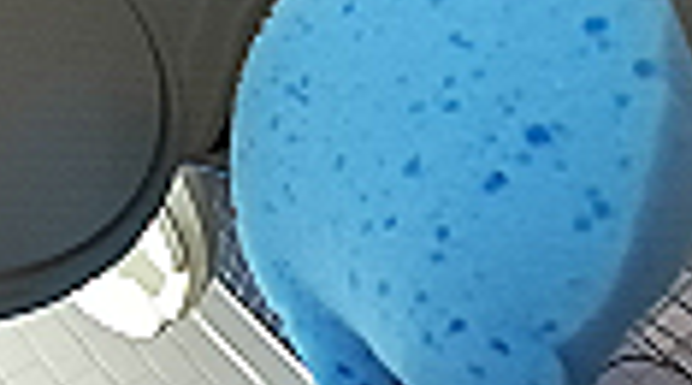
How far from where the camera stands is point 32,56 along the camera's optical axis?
147mm

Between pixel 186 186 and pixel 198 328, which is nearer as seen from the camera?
pixel 186 186

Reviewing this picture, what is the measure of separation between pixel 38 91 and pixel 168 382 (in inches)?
47.23

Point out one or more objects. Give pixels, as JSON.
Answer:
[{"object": "blue sponge", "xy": [476, 162]}]

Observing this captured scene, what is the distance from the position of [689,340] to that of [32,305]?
0.819 m

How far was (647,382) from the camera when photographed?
2.527 feet

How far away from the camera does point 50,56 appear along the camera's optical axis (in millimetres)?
150

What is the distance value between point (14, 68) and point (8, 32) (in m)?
0.010

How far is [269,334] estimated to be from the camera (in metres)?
1.259

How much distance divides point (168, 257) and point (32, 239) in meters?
0.601

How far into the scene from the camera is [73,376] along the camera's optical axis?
1.196 metres

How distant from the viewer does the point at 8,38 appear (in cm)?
14.4

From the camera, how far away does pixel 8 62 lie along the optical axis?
0.144 meters

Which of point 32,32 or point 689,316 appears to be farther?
point 689,316

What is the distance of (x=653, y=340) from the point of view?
0.743 m

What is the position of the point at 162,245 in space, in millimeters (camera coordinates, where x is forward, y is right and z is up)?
(726, -252, -73)

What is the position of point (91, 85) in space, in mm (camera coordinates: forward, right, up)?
(157, -77, 32)
